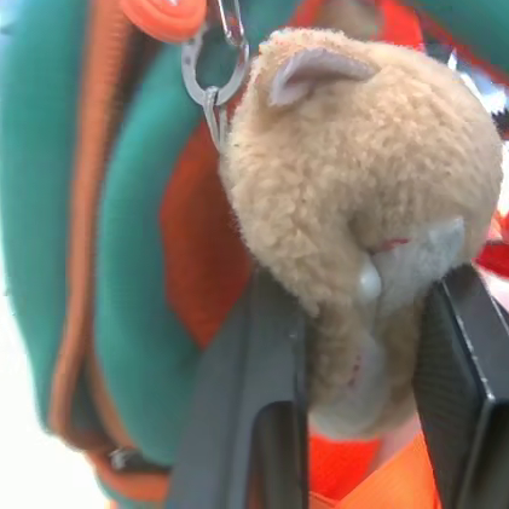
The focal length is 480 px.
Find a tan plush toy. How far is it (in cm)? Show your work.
Pixel: (360, 167)
Edge pixels: (226, 188), (445, 271)
Size in pixels = sqrt((445 - 226)^2 + (271 - 188)^2) = 234 px
True size: about 3.6 cm
Depth = focal length * true size / size in pixels = 480 * 3.6 / 234 = 7.4 cm
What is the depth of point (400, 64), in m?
0.07
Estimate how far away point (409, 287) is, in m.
0.07
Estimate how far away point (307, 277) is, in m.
0.07
